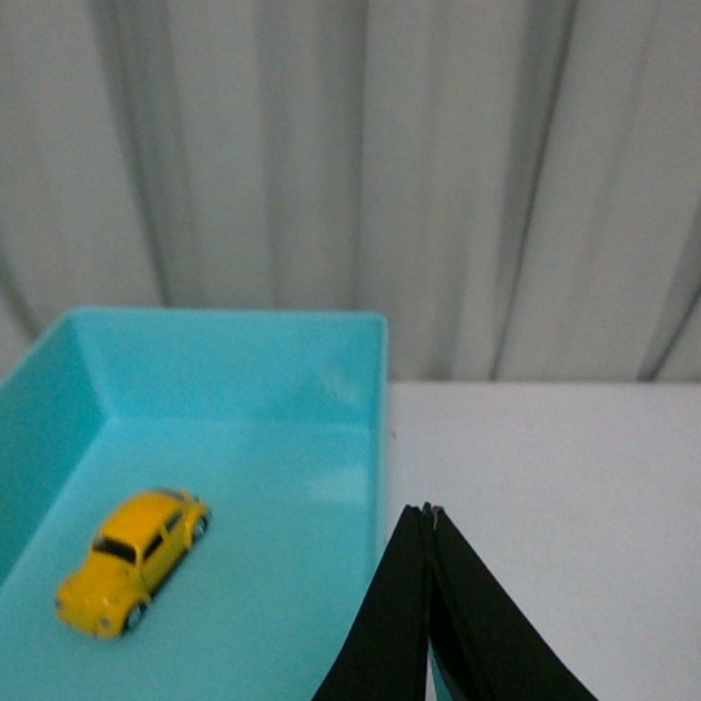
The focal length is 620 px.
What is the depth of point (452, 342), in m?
0.55
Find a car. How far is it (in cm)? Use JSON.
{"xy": [147, 534], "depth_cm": 35.8}
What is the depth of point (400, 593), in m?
0.08
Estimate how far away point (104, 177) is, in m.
0.44
